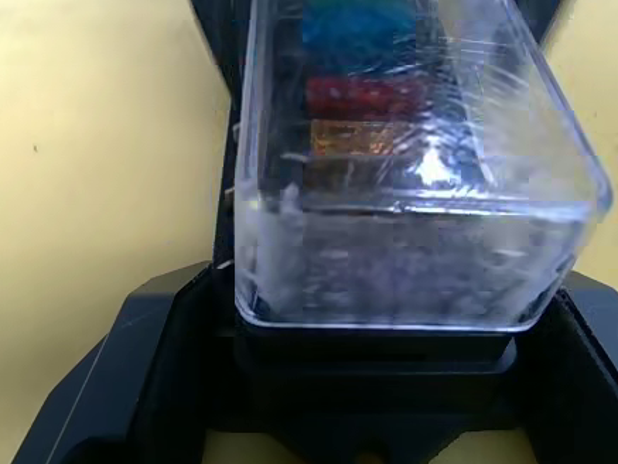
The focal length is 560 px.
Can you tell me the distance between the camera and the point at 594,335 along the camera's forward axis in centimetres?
6.7

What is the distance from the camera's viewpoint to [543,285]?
0.063 m

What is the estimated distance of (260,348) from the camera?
69 millimetres

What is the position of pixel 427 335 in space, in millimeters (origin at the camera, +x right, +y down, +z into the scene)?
(14, 12, 68)

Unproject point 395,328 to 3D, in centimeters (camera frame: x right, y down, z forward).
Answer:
(1.0, 1.1, 6.7)

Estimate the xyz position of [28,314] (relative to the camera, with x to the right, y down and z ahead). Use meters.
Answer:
(-0.051, 0.015, 0.101)

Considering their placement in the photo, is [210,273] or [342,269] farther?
[210,273]

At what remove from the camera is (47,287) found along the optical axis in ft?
0.342

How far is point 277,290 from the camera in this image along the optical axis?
62mm

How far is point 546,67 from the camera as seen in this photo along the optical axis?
7.2 centimetres

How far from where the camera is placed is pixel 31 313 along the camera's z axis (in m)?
0.101

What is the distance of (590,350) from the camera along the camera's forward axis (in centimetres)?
6.6

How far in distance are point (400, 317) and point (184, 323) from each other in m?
0.028

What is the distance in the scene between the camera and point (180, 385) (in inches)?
2.73

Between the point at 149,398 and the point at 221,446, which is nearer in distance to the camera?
the point at 149,398
